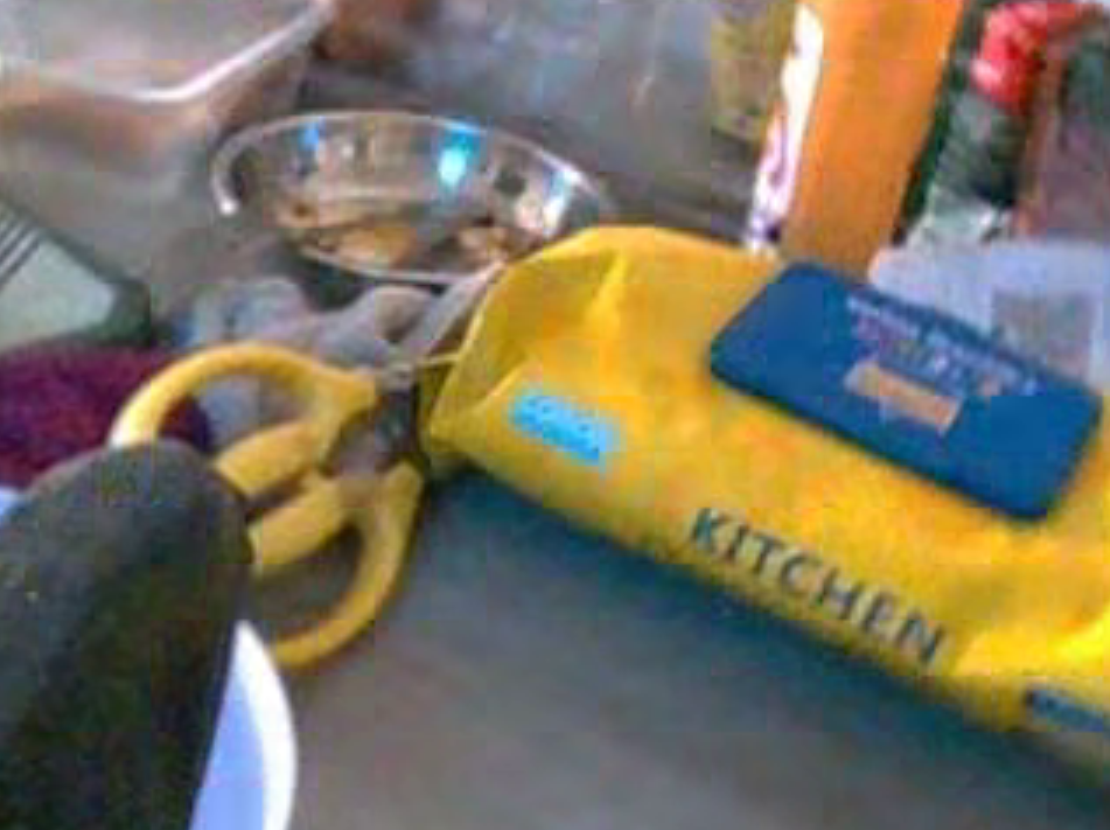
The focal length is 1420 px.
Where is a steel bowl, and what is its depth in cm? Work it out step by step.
Position in the image: (383, 197)
Opposite edges: (218, 199), (611, 199)
Span in the image = 611 − 218 = 393 px
Physical span ≈ 13.8 cm
Distance from the camera = focal length × physical span ÷ span in the image = 1420 × 13.8 ÷ 393 = 49.9 cm
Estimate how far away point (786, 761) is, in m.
0.328
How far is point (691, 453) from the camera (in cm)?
34.3
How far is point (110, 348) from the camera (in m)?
0.399
